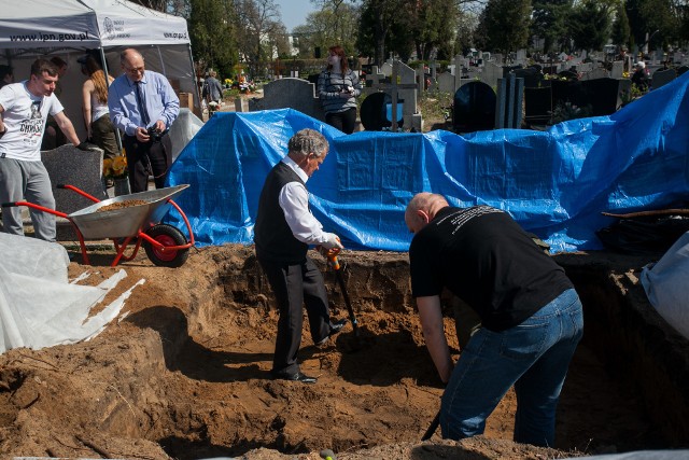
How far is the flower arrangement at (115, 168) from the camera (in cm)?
765.6
